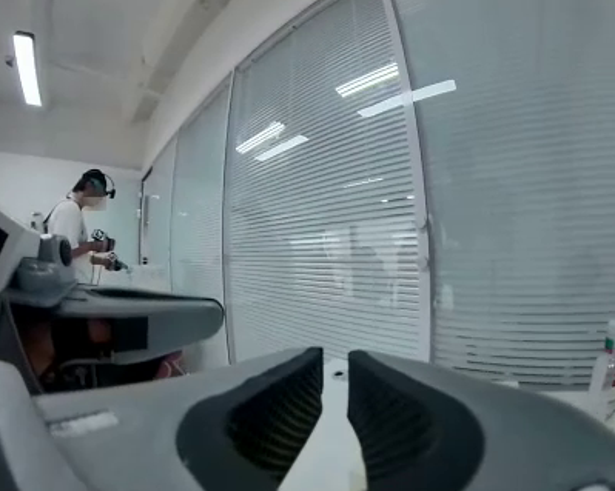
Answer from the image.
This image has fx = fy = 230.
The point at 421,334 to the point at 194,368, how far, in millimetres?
1894
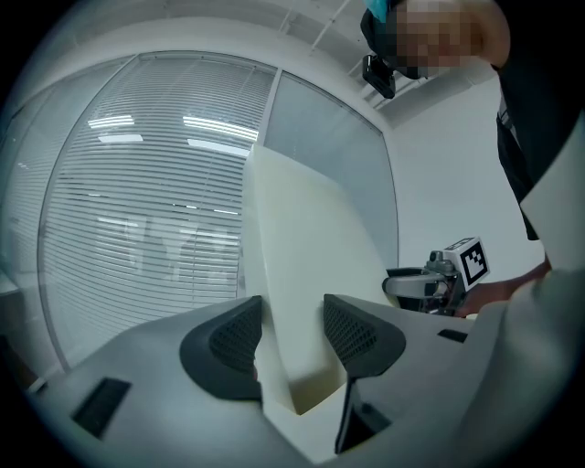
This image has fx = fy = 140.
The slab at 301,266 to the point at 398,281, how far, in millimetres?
168
